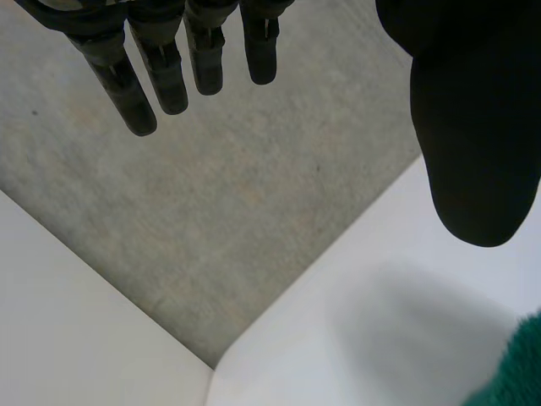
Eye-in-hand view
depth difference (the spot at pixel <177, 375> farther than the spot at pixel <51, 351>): 4.3 inches.
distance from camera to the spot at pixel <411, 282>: 11.3 inches.
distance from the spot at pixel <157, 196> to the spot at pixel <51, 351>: 9.5 inches.
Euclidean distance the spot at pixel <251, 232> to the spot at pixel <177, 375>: 9.2 inches.
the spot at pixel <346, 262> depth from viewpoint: 17.0 inches.
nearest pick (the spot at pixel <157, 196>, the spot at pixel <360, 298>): The spot at pixel <360, 298>.
